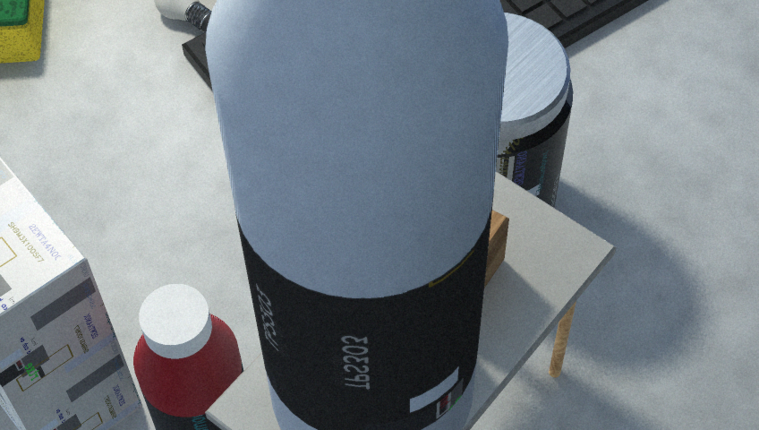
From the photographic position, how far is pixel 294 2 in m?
0.36

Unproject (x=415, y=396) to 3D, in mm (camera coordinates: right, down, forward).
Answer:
(13, 67, 512)

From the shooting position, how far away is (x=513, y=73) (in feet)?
2.21

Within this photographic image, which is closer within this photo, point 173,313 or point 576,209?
point 173,313

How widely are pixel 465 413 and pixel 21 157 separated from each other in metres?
0.35

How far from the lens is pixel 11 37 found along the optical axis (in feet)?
2.69

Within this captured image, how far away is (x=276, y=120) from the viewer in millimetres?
376

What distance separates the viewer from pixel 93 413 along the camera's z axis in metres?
0.69

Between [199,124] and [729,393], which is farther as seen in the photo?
[199,124]

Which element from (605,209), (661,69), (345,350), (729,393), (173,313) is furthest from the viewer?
(661,69)

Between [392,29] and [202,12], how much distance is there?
1.624 ft

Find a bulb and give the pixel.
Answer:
(185, 12)

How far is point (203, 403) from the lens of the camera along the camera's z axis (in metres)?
0.62

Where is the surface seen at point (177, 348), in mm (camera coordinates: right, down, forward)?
(-86, 57, 588)

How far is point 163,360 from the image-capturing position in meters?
0.60

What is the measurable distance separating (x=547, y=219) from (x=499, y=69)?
0.26 meters

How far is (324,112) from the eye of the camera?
370 millimetres

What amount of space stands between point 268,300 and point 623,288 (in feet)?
1.07
